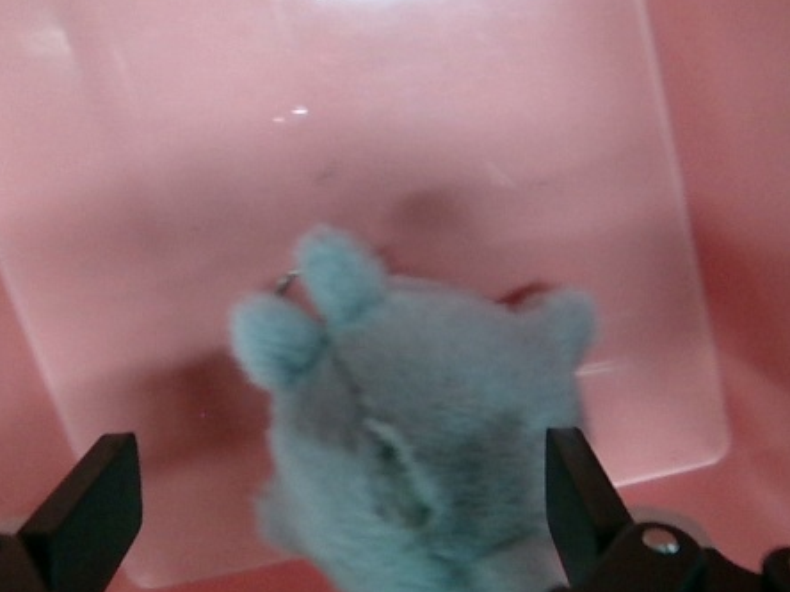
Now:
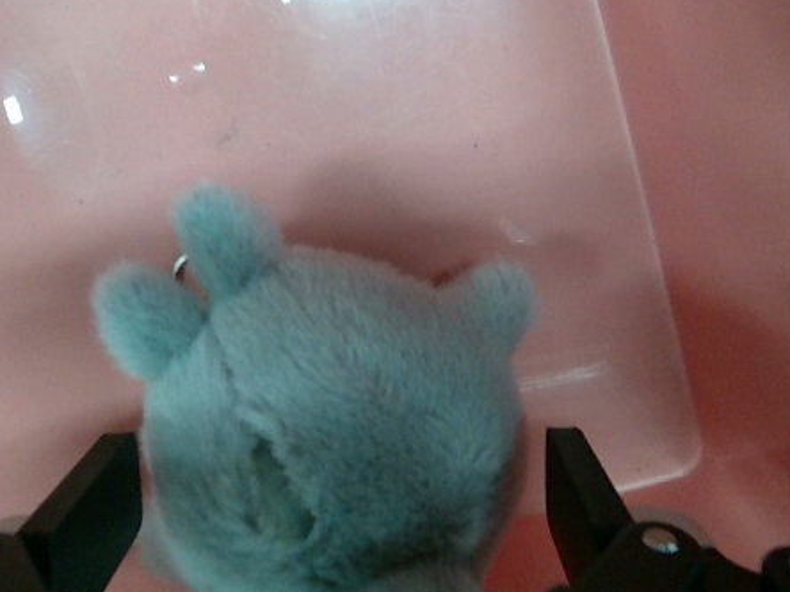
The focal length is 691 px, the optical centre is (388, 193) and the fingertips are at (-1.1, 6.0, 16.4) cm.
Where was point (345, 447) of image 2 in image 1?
[456, 453]
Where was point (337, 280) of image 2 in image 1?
[438, 312]
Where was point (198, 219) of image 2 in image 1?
[318, 259]
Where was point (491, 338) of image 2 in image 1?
[564, 356]
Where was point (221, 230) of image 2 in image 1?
[338, 267]
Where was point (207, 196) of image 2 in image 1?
[327, 238]
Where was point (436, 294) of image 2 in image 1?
[518, 321]
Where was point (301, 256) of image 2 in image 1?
[405, 289]
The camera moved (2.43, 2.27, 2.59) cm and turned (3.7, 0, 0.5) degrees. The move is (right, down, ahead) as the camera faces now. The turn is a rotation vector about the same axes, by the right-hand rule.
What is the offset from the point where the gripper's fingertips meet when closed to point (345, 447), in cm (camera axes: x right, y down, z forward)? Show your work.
Match in image 1: (456, 453)
Lens distortion: small
With the camera's turn undone = (456, 453) rotated by (-3.7, 0, -0.5) degrees = (460, 505)
Shift in x = 460 - 345 = 115 px
Pixels from centre = 460 - 388 = 72 px
Depth = (focal length * move right - pixels from centre * move ahead) / shift = (691 * 2.43 - 72 * 2.59) / 115 = (1679.13 - 186.48) / 115 = 1492.65 / 115 = 13.0 cm
Right of the camera = (x - centre x) * depth / focal length = (345 - 388) * 13.0 / 691 = -0.8 cm
Down from the camera = (y - centre y) * depth / focal length = (447 - 193) * 13.0 / 691 = 4.8 cm
From the fingertips = (right, down, depth) - fingertips = (-0.8, 4.8, 13.0) - (-1.1, 6.0, 16.4) = (0.3, -1.2, -3.4) cm
Between the fingers? maybe
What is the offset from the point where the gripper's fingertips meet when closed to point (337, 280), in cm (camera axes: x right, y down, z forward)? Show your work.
Match in image 1: (438, 312)
Lens distortion: small
With the camera's turn undone = (438, 312) rotated by (-3.7, 0, -0.5) degrees = (440, 358)
Shift in x = 440 - 337 = 103 px
Pixels from centre = 440 - 388 = 52 px
Depth = (focal length * move right - pixels from centre * move ahead) / shift = (691 * 2.43 - 52 * 2.59) / 103 = (1679.13 - 134.68) / 103 = 1544.45 / 103 = 15.0 cm
Right of the camera = (x - centre x) * depth / focal length = (337 - 388) * 15.0 / 691 = -1.1 cm
Down from the camera = (y - centre y) * depth / focal length = (280 - 193) * 15.0 / 691 = 1.9 cm
From the fingertips = (right, down, depth) - fingertips = (-1.1, 1.9, 15.0) - (-1.1, 6.0, 16.4) = (0.0, -4.1, -1.4) cm
Between the fingers? no
